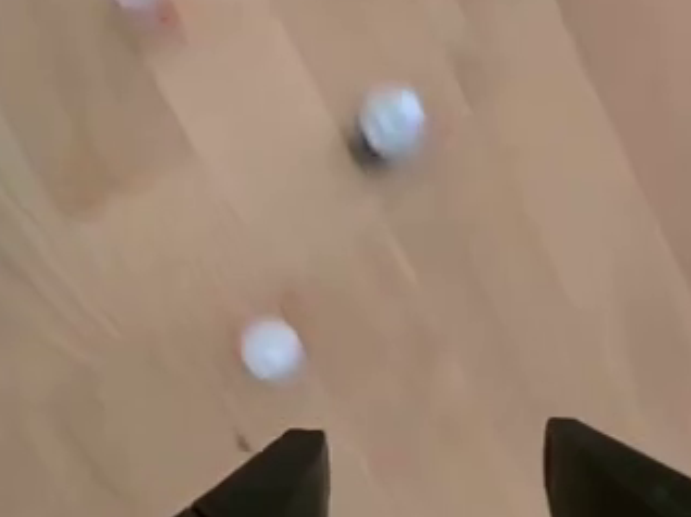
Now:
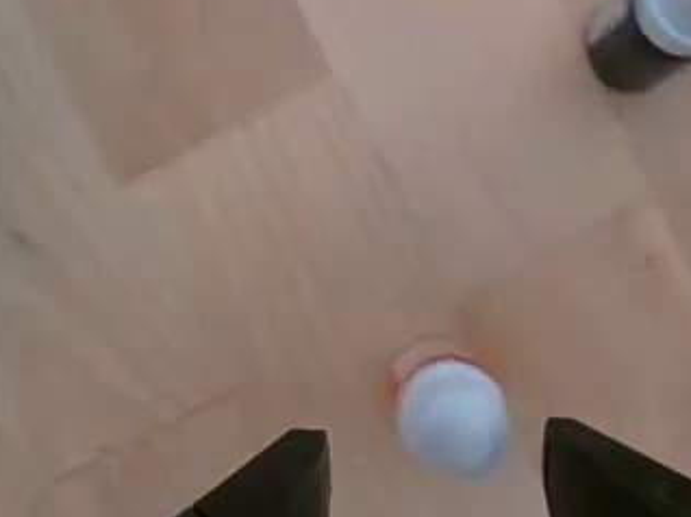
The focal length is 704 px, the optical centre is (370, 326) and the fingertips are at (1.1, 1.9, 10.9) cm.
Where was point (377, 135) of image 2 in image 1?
[227, 192]
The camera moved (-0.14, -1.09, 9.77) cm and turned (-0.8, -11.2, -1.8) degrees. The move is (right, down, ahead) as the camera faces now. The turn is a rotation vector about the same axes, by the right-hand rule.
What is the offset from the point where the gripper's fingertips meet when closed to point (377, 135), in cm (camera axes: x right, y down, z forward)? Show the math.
Match in image 1: (227, 192)
Lens distortion: small
Corrected for the turn = (227, 192) rotated by (0.8, 11.2, 1.8) degrees = (371, 182)
Disparity in y = 182 - 135 = 47 px
Pixels from centre = 182 - 326 = -144 px
Depth = (focal length * move down - pixels from centre * move ahead) / disparity = (704 * (-1.09) - (-144) * 9.77) / 47 = (-767.36 - (-1406.88)) / 47 = 639.52 / 47 = 13.6 cm
Right of the camera = (x - centre x) * depth / focal length = (377 - 370) * 13.6 / 704 = 0.1 cm
Down from the camera = (y - centre y) * depth / focal length = (135 - 326) * 13.6 / 704 = -3.7 cm
From the fingertips = (right, down, depth) - fingertips = (0.1, -3.7, 13.6) - (1.1, 1.9, 10.9) = (-1.0, -5.6, 2.7) cm
Would closing now pinch that exact spot? no
